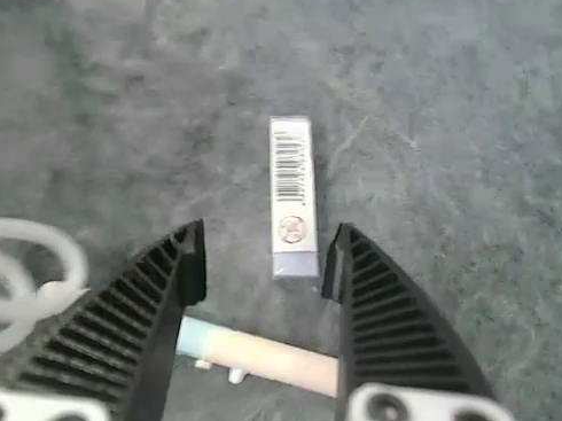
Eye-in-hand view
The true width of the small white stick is 1.7 cm.
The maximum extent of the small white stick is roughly 6.4 cm.
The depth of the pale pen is 18.2 cm.
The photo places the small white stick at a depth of 20.2 cm.
